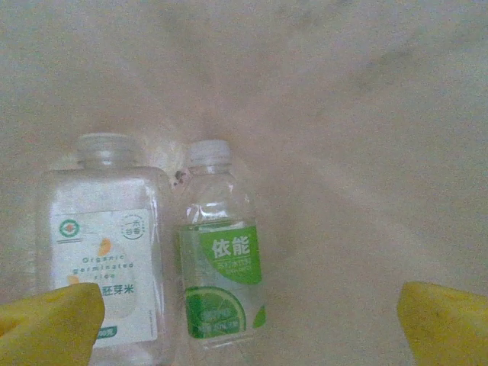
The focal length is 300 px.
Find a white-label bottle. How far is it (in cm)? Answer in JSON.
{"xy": [103, 259], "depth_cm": 19.3}
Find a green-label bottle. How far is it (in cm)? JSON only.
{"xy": [221, 267], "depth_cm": 20.6}
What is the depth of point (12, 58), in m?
0.228
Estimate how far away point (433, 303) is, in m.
0.077
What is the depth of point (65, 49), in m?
0.236
